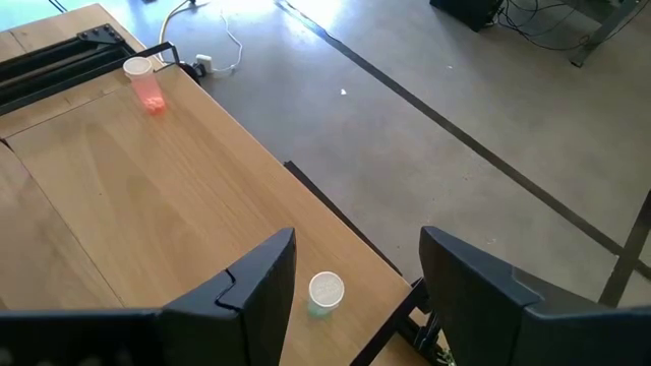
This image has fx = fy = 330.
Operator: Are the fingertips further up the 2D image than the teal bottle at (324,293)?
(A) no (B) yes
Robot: B
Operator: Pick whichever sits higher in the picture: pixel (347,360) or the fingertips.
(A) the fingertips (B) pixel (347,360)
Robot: A
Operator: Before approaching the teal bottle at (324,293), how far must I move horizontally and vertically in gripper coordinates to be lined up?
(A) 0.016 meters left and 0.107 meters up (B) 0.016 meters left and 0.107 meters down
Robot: B
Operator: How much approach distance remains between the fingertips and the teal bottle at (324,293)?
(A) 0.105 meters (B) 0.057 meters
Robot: A
